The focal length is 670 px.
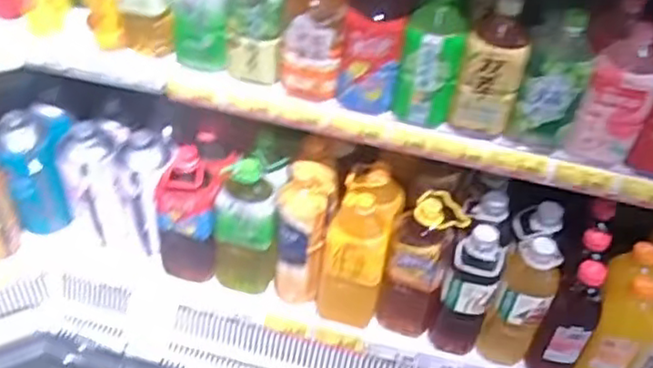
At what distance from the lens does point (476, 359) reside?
3.883 ft

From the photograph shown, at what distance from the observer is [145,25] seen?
1.043 meters

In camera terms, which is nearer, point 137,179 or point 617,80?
point 617,80

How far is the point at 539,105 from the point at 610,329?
39.4 centimetres

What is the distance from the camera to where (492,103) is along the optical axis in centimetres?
96.6

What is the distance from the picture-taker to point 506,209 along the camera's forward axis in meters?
1.109

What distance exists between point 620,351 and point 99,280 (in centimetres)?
93.9

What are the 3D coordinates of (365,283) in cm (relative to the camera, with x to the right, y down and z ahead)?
(6.6, 16.9, 113.2)

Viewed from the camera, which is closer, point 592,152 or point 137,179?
point 592,152

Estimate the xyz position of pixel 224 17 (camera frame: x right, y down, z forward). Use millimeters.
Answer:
(-154, -249, 999)

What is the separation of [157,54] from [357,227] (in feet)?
1.411

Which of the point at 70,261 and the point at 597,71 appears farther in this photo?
the point at 70,261

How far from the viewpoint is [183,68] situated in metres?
1.074

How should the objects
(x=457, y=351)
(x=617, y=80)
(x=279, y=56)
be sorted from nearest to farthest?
(x=617, y=80) → (x=279, y=56) → (x=457, y=351)

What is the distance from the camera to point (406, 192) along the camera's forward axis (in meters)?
1.186

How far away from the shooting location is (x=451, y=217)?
109.5 cm

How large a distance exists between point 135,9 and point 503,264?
704mm

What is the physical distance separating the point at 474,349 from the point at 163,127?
2.337 ft

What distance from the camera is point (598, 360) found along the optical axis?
110.2 centimetres

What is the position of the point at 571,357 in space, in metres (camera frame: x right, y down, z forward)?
(0.411, 0.291, 1.116)

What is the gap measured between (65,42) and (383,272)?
2.181 ft

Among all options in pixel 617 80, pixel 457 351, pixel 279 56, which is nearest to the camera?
pixel 617 80

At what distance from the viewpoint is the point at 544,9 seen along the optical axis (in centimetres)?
91.9
